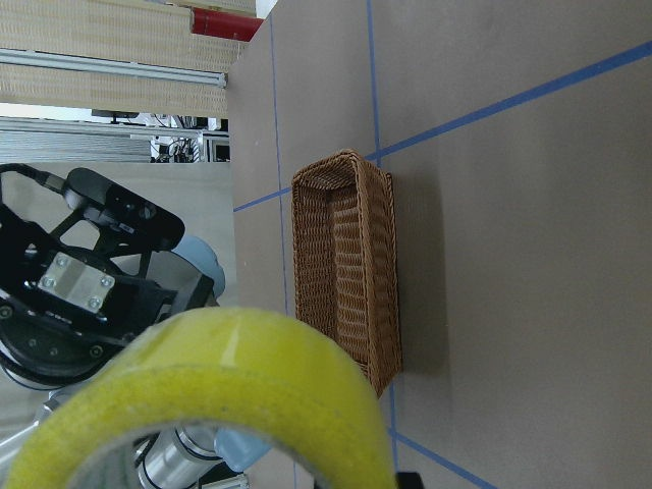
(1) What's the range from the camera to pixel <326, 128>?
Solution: 82.1 cm
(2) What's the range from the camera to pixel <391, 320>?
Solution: 63.4 cm
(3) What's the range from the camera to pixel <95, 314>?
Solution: 27.1 cm
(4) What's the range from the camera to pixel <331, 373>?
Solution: 11.5 cm
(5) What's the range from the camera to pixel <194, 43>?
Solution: 144.8 cm
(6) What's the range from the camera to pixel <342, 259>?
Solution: 76.3 cm
